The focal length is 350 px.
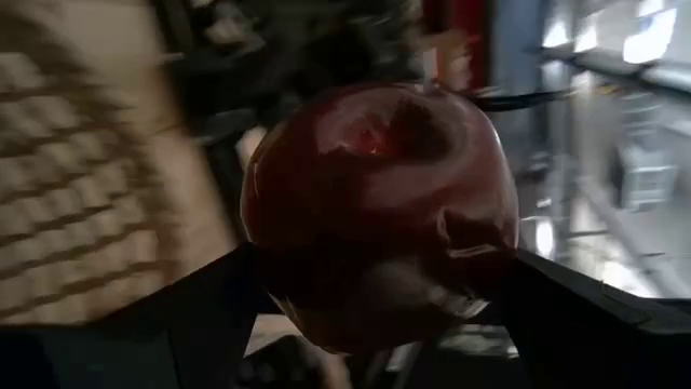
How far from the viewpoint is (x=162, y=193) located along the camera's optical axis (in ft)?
0.631

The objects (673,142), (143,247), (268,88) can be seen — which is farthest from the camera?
(673,142)

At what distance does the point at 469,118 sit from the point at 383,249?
39mm

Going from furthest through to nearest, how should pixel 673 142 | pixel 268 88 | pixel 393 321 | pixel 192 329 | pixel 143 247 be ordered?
pixel 673 142 > pixel 268 88 > pixel 143 247 > pixel 393 321 > pixel 192 329

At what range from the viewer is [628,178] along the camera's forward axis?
3.270 meters

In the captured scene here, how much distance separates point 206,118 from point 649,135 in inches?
162.38

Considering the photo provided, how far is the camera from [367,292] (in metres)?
0.081

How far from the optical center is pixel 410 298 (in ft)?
0.267

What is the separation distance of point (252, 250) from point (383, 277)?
3.7 centimetres

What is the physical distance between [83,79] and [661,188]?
4.273 m

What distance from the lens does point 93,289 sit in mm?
171

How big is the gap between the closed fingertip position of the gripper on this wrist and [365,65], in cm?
21.8

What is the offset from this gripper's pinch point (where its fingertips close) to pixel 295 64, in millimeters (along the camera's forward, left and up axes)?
(160, 51, 122)

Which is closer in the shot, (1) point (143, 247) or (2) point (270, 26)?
(1) point (143, 247)

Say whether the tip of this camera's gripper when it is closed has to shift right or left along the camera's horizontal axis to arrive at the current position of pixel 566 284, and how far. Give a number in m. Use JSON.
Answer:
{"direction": "right", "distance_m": 0.037}

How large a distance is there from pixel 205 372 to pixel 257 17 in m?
0.267

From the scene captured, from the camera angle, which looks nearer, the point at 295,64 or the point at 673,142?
the point at 295,64

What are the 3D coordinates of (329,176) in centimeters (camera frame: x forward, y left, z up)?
(7.9, 0.4, 0.5)

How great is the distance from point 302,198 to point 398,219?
0.022 m

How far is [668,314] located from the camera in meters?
0.063

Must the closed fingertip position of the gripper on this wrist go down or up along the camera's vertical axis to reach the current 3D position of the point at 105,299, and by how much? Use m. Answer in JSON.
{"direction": "down", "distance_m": 0.032}

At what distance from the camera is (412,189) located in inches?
3.03

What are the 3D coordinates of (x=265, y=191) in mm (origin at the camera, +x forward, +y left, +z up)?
(85, 20, 1)

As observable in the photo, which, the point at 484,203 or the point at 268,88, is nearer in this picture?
the point at 484,203

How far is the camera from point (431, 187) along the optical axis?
78 mm

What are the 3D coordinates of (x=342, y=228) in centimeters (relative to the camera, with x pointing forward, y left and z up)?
(7.8, 0.1, -0.7)

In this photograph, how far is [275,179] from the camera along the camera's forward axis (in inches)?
3.29
